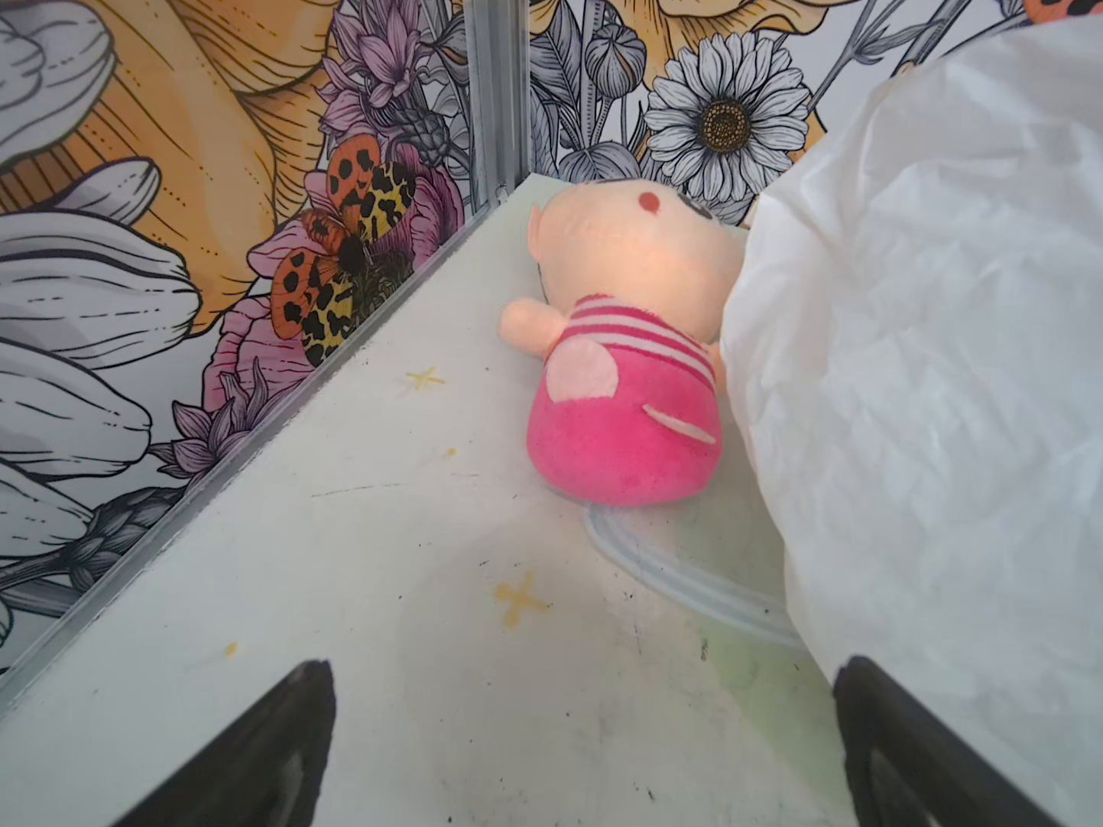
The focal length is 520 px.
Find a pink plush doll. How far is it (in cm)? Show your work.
Pixel: (638, 257)
Edges: (598, 503), (633, 180)
Apparent span = sqrt((633 - 598)^2 + (503 - 180)^2) = 325 px
Real span ≈ 15.4 cm
Distance from the camera = focal length * real span / apparent span = 520 * 15.4 / 325 = 24.6 cm
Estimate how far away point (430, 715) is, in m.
0.190
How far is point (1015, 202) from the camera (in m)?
0.133
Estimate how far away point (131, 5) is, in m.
0.199
